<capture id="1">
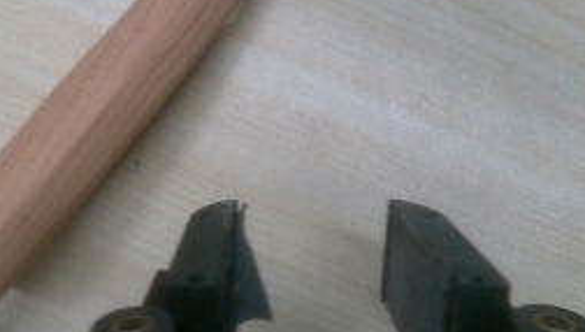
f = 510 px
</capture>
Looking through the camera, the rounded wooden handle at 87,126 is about twelve centimetres away.
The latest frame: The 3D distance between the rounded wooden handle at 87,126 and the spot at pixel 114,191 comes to two centimetres.
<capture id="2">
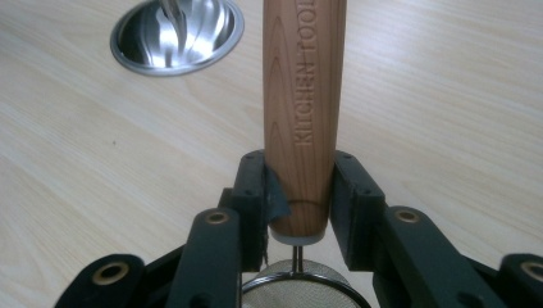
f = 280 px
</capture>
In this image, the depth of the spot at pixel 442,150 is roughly twenty-two centimetres.
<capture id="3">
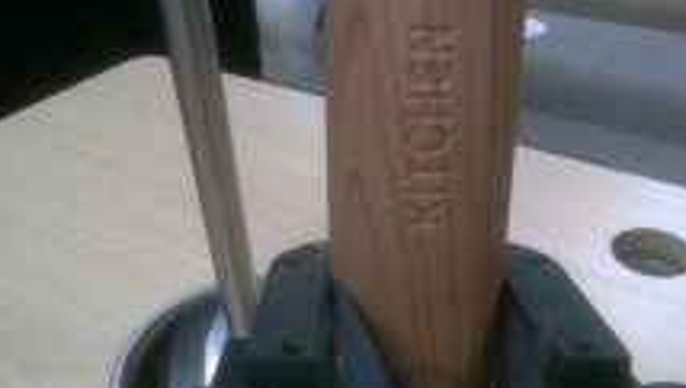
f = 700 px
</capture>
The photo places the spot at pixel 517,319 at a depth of nine centimetres.
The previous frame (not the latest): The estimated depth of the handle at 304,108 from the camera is eight centimetres.
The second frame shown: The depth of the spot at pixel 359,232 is eight centimetres.
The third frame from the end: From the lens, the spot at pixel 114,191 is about fourteen centimetres away.
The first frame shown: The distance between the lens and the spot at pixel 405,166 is fourteen centimetres.
